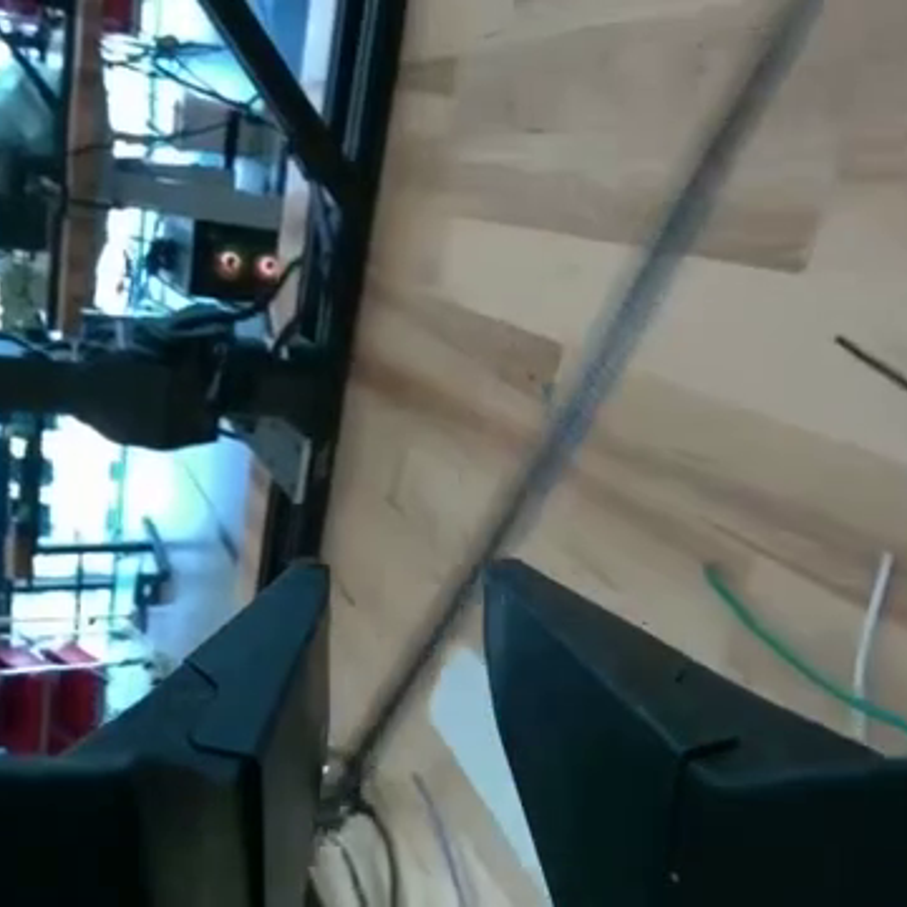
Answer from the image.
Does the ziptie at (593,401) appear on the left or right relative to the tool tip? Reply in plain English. Relative to my fingers, the ziptie at (593,401) is on my right.
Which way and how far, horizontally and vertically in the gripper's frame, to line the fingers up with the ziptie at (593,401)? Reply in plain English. The alignment correction needed for the ziptie at (593,401) in the gripper's frame is 3.8 inches right and 1.6 inches down.
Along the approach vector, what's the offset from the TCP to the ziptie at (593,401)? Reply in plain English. Depth-wise, along the approach, the ziptie at (593,401) lies in front of the fingers by 9.6 inches.
